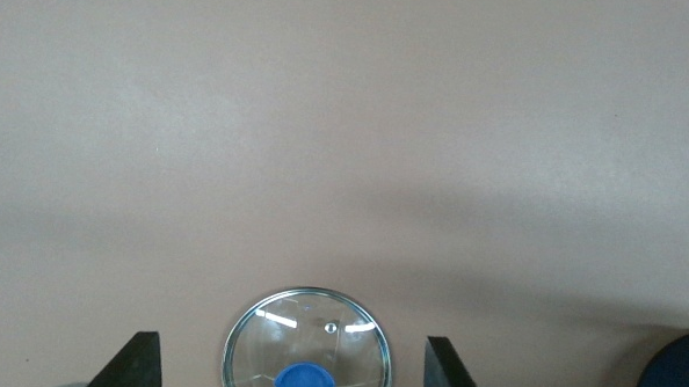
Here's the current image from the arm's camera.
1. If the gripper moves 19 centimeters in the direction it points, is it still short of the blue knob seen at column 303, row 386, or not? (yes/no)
Yes.
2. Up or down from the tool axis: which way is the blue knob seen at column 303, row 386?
Down.
